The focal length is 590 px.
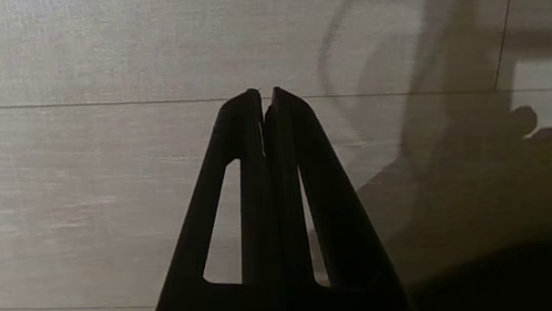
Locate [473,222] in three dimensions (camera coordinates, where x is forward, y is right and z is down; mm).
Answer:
(512, 160, 54)

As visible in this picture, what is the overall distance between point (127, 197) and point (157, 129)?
0.067 metres

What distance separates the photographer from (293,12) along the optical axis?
423 mm

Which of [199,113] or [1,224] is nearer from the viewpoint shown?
[199,113]

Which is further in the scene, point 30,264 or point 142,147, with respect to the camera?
point 30,264

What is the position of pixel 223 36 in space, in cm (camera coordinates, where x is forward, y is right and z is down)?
(42.7, -3.9, -8.7)

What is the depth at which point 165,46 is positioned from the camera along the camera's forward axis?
1.399ft

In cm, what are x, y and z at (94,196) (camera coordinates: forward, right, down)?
(47.6, -14.9, 3.3)

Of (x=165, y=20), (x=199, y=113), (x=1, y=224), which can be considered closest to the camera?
(x=165, y=20)

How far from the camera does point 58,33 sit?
1.363 feet

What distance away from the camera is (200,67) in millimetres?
436

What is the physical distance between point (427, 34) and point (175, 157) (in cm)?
20.9

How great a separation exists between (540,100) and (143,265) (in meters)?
0.343

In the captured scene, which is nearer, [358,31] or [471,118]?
[358,31]

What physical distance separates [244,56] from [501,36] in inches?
7.27

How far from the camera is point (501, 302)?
491 millimetres

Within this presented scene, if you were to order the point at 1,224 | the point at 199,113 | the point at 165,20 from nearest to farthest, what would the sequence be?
the point at 165,20 → the point at 199,113 → the point at 1,224

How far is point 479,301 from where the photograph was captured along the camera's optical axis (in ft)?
1.649

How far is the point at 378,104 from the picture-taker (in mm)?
459

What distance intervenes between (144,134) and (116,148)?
0.084 feet

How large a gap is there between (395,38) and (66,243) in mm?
313

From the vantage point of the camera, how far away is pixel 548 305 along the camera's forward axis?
47.4 centimetres

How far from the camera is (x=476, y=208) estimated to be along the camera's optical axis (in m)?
0.506
